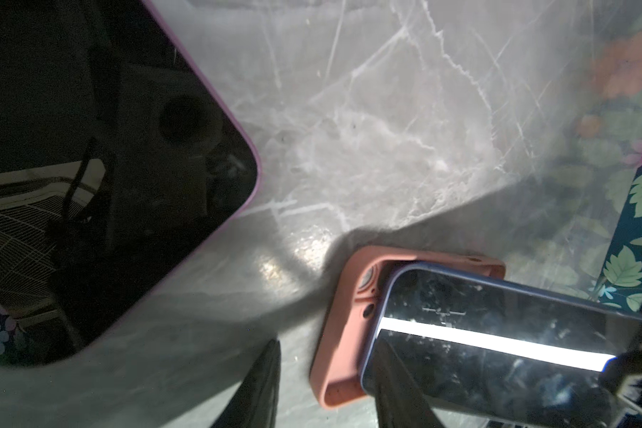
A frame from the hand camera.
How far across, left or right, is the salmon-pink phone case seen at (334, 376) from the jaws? right 3 mm
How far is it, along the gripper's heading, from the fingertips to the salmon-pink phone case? ~7 mm
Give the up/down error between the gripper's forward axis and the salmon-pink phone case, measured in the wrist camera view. down 25 mm
